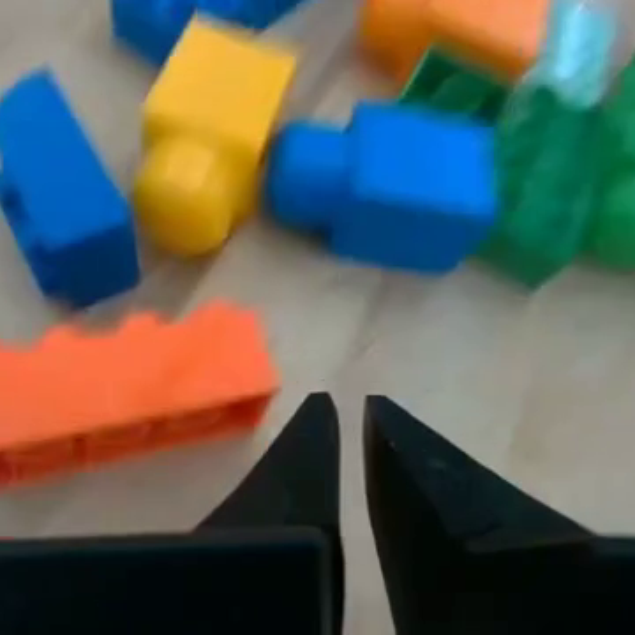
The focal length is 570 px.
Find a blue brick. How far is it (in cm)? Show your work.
Location: (67, 212)
Endpoints: (7, 91), (107, 295)
Apparent size = √((107 - 7)² + (295 - 91)²) = 227 px
True size ≈ 5.3 cm
Depth = focal length × true size / apparent size = 570 × 5.3 / 227 = 13.3 cm
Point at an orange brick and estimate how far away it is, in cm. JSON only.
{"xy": [43, 408], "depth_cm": 10.5}
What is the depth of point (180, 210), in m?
0.14
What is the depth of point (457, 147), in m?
0.16
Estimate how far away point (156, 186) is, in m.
0.14
